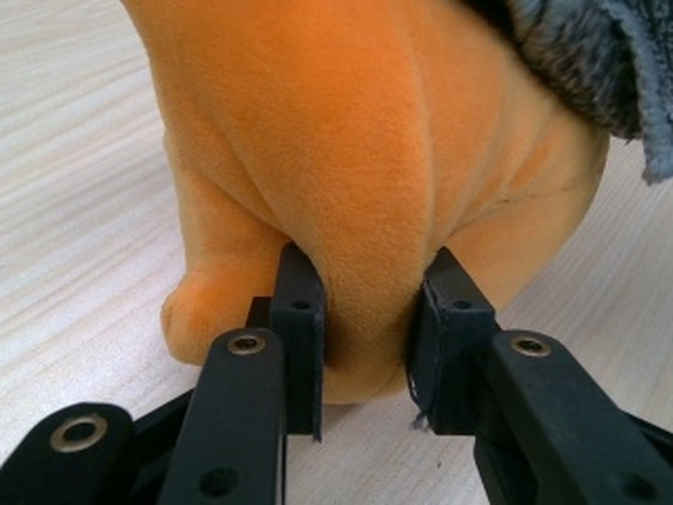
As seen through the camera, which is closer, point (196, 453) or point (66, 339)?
point (196, 453)

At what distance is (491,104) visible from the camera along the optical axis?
0.266 ft

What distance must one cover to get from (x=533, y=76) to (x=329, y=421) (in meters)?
0.106

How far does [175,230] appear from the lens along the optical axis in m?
0.171

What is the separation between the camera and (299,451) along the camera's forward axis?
0.429ft

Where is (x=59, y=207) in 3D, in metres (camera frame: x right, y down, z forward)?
(-0.105, -0.017, 0.169)

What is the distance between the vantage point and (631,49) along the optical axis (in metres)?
0.097

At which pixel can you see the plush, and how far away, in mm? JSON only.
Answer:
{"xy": [373, 190], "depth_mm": 73}

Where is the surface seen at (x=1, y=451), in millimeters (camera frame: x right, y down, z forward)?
(-90, 53, 119)

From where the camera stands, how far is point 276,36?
0.069 meters

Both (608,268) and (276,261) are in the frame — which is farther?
(608,268)

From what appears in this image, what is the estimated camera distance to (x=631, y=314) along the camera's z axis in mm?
181

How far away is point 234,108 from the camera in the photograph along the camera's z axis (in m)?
0.073

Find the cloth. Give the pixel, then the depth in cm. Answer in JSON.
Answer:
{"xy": [636, 64], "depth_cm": 9.9}

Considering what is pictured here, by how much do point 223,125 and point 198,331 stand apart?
47 mm

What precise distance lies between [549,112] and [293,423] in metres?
0.076

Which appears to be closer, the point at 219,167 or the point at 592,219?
the point at 219,167

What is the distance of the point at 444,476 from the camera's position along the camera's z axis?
0.436 ft

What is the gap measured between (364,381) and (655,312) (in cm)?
15.0
